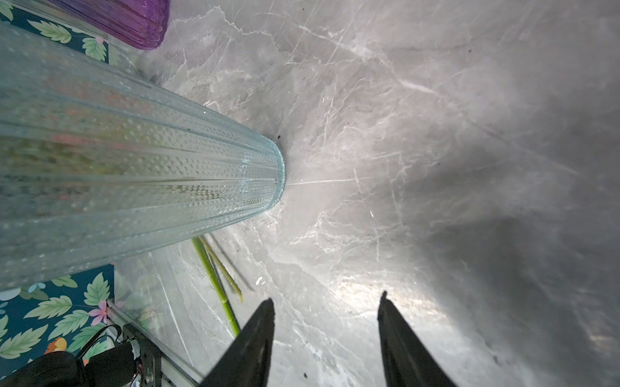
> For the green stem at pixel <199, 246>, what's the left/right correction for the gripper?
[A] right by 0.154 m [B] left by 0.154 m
[B] left by 0.154 m
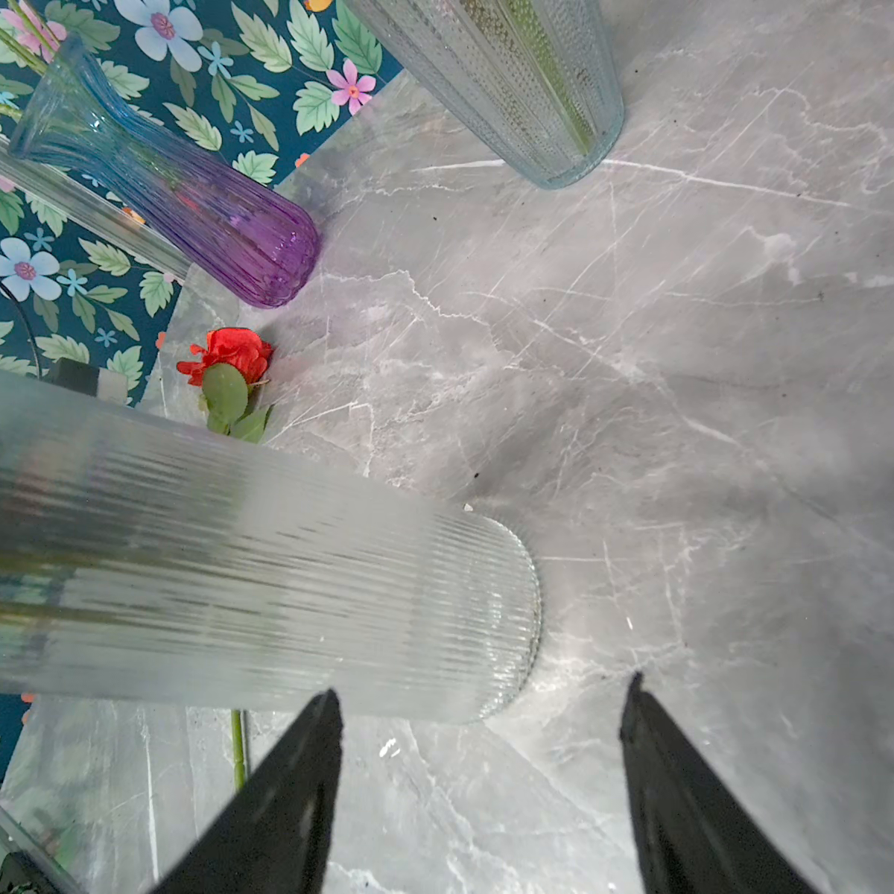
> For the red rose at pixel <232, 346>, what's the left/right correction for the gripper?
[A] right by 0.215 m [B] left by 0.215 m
[B] left by 0.215 m
